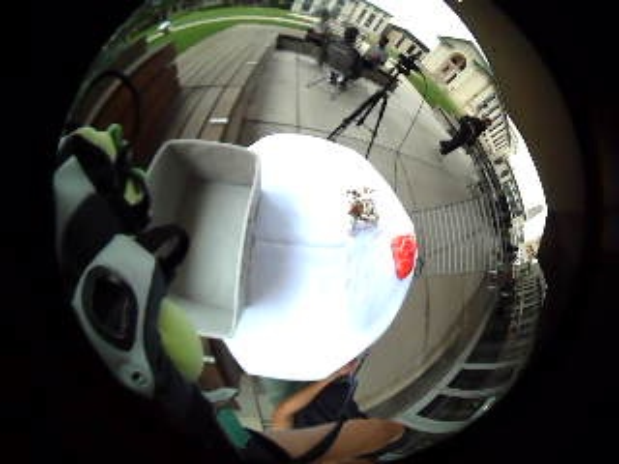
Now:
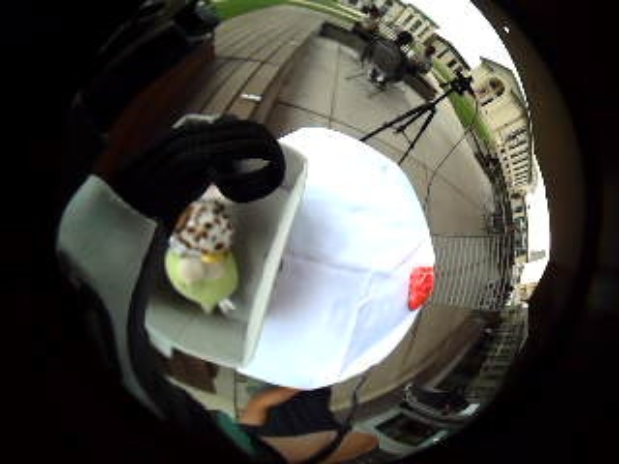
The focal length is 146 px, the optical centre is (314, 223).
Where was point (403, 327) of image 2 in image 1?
[398, 297]
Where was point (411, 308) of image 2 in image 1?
[400, 276]
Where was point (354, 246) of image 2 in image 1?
[326, 225]
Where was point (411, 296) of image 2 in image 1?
[397, 265]
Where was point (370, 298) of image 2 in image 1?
[354, 271]
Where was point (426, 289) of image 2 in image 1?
[409, 254]
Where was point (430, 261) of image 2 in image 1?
[408, 229]
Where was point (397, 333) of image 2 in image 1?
[394, 304]
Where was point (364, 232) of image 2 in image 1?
[333, 212]
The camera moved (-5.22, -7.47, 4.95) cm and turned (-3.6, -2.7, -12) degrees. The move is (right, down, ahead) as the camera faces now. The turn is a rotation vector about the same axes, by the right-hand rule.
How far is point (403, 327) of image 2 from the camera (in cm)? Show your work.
In image 1: (398, 297)
Lens distortion: too large to triangulate
Depth ~ 40.1 cm
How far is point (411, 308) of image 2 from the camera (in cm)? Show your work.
In image 1: (400, 276)
Lens distortion: too large to triangulate
Depth ~ 40.4 cm
